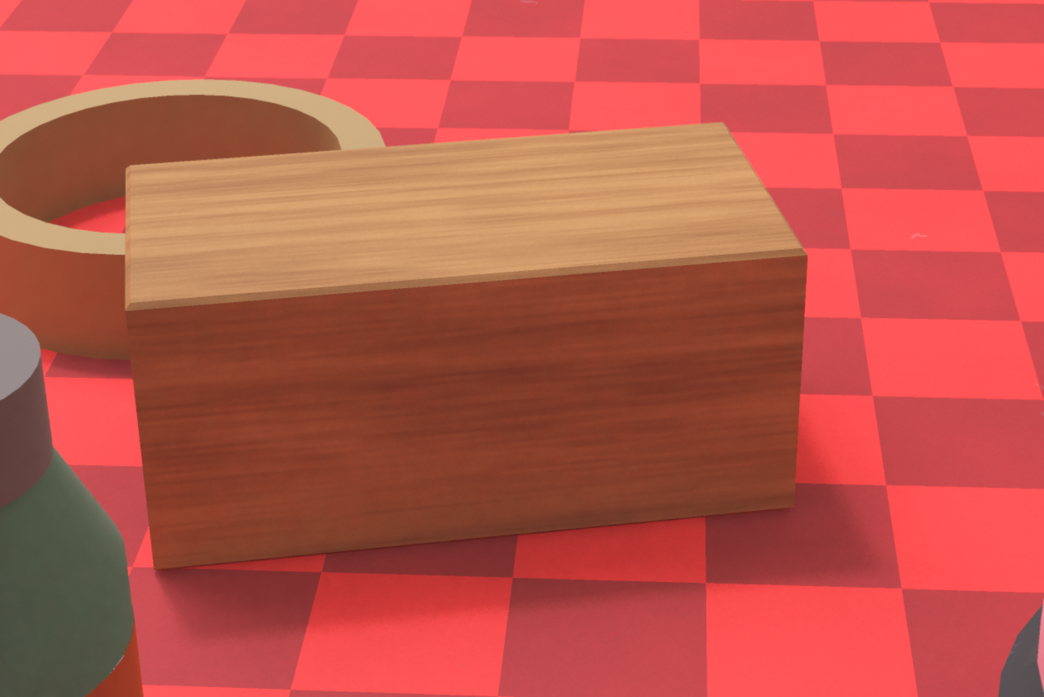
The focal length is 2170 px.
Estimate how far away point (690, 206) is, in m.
0.383
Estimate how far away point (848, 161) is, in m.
0.530
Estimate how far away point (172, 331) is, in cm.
35.6
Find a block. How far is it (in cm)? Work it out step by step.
Position in the image: (459, 342)
Edges: (131, 369), (804, 305)
Span in pixels = √((804 - 131)² + (369 - 305)²) = 676 px
Actual span ≈ 11.4 cm
Depth = focal length × actual span / span in pixels = 2170 × 11.4 / 676 = 36.6 cm
